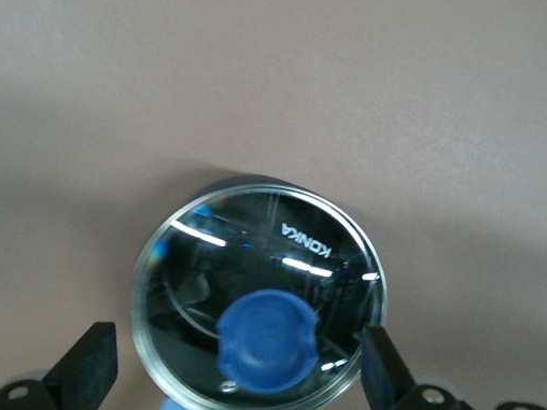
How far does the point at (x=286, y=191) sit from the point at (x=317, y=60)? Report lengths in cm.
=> 13 centimetres
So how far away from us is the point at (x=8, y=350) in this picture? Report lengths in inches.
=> 14 inches
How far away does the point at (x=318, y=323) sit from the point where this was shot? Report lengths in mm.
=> 296 millimetres
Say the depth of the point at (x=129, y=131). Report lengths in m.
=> 0.33 metres
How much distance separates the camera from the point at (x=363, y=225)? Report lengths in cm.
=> 37 centimetres
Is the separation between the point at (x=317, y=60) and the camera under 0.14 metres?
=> No
